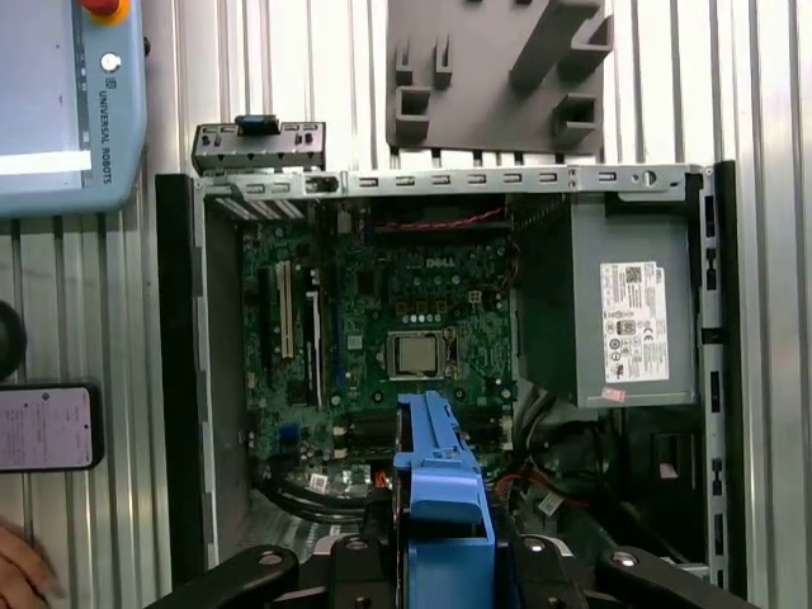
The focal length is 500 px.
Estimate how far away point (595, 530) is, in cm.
39.4
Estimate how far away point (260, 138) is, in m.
0.34
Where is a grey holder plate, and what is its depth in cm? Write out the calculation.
Pixel: (489, 75)
Endpoints: (387, 76), (602, 76)
Apparent size = 602 - 387 = 215 px
Actual size: about 20.6 cm
Depth = focal length * actual size / apparent size = 500 * 20.6 / 215 = 47.9 cm
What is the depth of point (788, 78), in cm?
49.1
